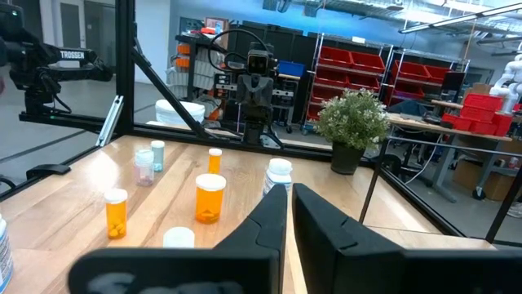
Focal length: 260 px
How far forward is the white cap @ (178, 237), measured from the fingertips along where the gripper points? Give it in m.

About 0.130m

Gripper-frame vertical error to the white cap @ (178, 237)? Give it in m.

0.128m down

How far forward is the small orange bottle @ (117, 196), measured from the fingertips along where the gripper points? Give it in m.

About 0.190m

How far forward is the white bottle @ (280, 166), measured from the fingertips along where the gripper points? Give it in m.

About 0.331m

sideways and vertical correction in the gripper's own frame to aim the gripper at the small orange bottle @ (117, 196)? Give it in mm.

193mm to the left, 116mm down

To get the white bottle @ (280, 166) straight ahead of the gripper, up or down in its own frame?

Down

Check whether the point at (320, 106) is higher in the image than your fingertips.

Yes

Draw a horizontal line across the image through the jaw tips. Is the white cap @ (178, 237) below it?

Yes

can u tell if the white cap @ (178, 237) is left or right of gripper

Left

